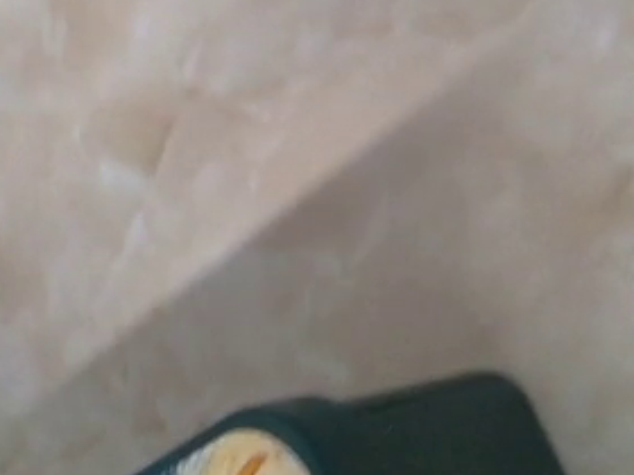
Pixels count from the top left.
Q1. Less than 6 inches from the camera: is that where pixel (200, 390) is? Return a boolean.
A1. false

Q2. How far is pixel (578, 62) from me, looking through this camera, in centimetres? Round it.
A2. 19 centimetres

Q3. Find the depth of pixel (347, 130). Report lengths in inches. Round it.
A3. 9 inches

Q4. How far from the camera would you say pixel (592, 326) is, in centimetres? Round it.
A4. 19 centimetres

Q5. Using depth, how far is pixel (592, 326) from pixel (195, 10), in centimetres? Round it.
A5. 15 centimetres

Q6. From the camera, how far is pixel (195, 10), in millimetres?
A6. 260 millimetres

